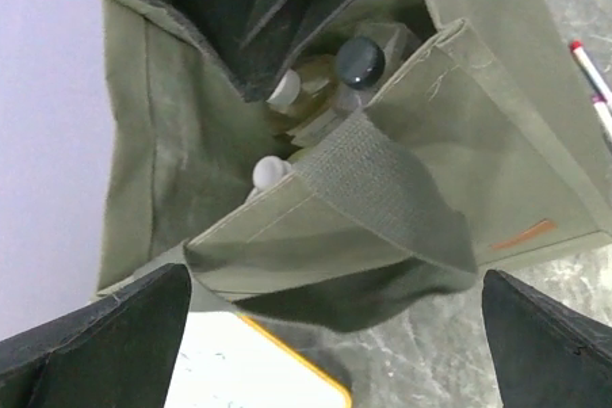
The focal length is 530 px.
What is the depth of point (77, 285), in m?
0.606
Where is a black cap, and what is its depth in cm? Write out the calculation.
Position in the image: (359, 64)
Edge pixels: (341, 82), (378, 45)
Apparent span = √((378 − 341)² + (82 − 45)²) = 52 px
Actual span ≈ 3.5 cm
Distance = focal length × actual span ÷ apparent span = 530 × 3.5 ÷ 52 = 35.7 cm
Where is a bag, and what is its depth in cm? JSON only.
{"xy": [467, 172], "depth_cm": 30.6}
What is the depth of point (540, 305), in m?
0.111
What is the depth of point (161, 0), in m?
0.129
